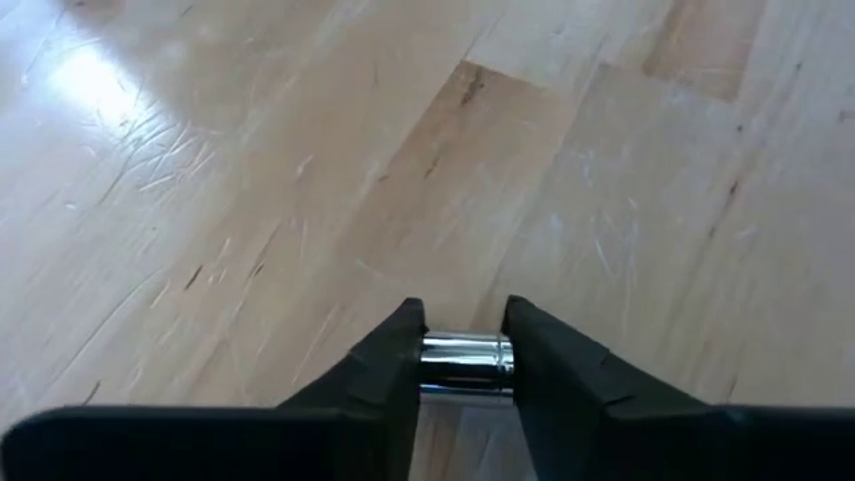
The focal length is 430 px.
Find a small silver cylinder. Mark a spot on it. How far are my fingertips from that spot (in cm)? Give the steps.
Where the fingertips would meet: pixel (470, 320), depth: about 11.0 cm
Small silver cylinder: pixel (468, 360), depth: about 8.6 cm
Ahead = object depth - fingertip depth = 8.6 - 11.0 = -2.4 cm
Right of the fingertips: about -0.3 cm
Down from the fingertips: about 0.4 cm
Total distance = sqrt(ahead^2 + right^2 + down^2) = sqrt((-2.4)^2 + (-0.3)^2 + 0.4^2) = 2.5 cm
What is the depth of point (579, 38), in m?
0.124
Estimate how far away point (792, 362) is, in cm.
8.9
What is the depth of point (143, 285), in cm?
10.4
